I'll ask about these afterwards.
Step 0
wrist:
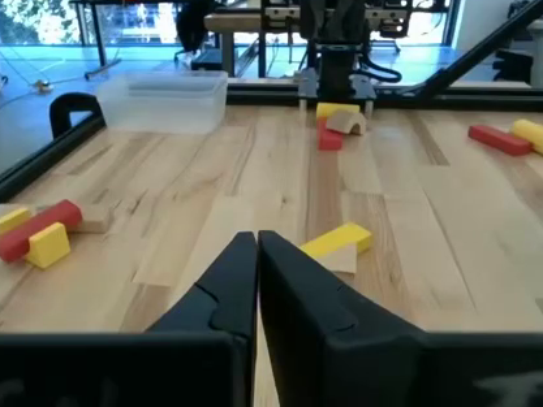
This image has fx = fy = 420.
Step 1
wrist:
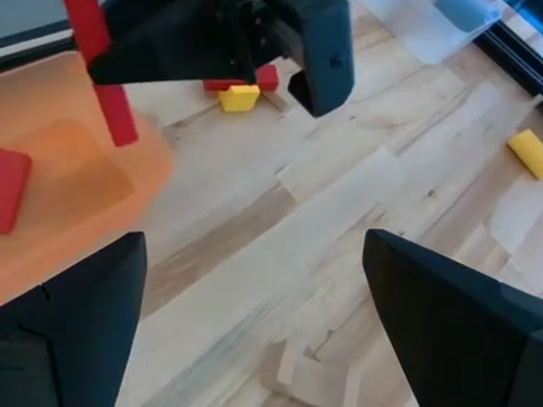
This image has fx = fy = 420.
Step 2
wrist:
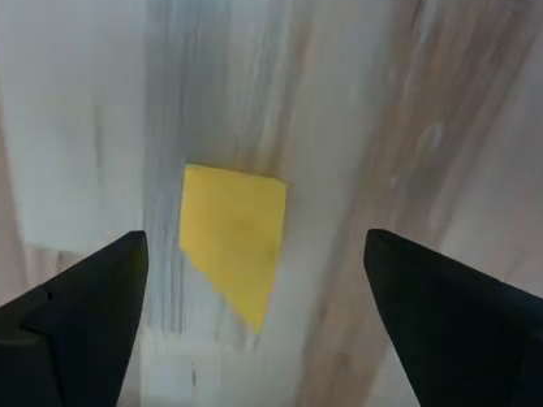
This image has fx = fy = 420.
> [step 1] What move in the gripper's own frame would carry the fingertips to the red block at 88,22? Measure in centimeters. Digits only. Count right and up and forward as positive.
-7.2, 5.6, 11.6
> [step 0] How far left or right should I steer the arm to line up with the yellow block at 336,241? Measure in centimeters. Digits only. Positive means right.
8.9
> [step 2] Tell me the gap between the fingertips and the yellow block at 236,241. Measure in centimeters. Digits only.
1.2
